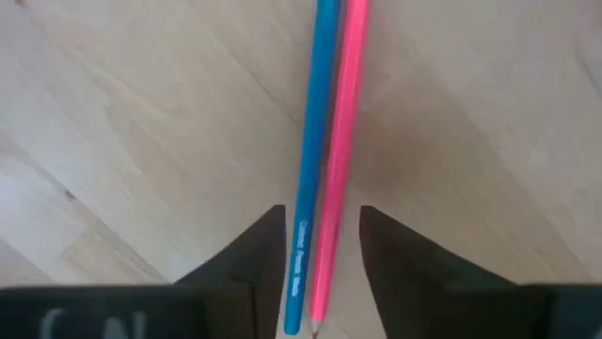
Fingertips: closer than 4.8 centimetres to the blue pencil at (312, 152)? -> Yes
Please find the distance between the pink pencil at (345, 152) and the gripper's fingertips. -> That's about 2.6 centimetres.
